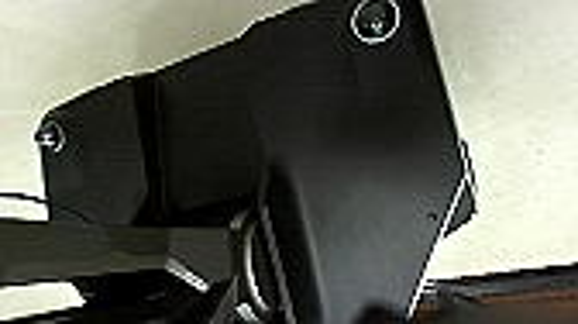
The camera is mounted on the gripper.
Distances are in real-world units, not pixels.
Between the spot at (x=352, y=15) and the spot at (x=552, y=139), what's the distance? 45cm
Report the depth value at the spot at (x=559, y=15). 53cm
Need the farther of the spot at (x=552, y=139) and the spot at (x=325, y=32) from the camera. the spot at (x=552, y=139)
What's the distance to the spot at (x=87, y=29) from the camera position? 82cm
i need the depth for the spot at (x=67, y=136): 51cm
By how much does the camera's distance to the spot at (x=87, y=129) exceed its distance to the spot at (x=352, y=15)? 14cm
